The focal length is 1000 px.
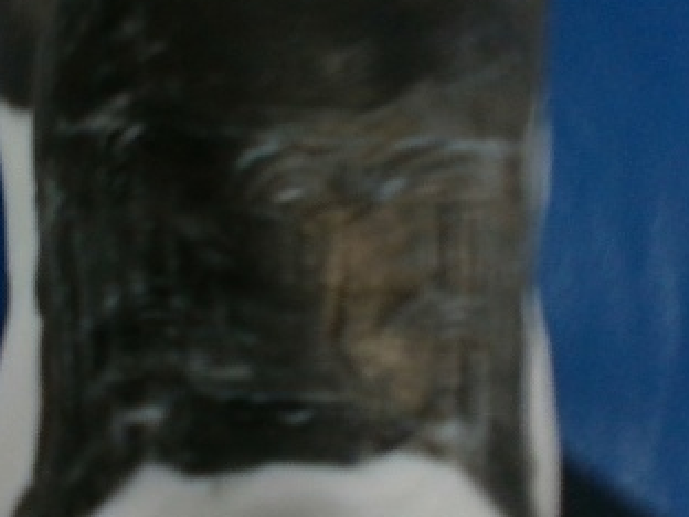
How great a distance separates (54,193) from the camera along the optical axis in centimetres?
7.5

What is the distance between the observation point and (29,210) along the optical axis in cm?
11.2

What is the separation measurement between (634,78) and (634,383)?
4.7 cm

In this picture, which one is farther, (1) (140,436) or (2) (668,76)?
(2) (668,76)

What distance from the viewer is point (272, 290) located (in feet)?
0.227

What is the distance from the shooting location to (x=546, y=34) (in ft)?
0.472

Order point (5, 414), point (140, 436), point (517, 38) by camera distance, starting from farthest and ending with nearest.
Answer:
point (517, 38), point (5, 414), point (140, 436)

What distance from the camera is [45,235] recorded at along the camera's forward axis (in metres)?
0.080

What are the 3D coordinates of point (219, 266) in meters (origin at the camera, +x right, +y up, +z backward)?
(-0.009, -0.001, -0.069)

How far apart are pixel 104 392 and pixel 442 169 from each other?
30 mm

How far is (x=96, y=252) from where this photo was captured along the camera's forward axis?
0.070 m

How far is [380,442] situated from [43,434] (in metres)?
0.049

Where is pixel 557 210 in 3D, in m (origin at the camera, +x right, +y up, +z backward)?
(0.031, 0.007, -0.152)

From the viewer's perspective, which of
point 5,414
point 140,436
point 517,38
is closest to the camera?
point 140,436

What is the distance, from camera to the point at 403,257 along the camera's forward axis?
2.87 inches

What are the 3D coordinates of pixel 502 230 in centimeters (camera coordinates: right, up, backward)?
(2.2, 0.4, -14.7)

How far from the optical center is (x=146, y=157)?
70 millimetres

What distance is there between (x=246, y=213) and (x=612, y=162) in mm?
95

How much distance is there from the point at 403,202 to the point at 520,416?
83mm

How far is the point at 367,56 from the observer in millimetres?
73

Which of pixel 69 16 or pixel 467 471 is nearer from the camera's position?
pixel 69 16

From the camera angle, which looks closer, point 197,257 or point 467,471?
point 197,257

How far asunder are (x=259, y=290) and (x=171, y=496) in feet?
0.049
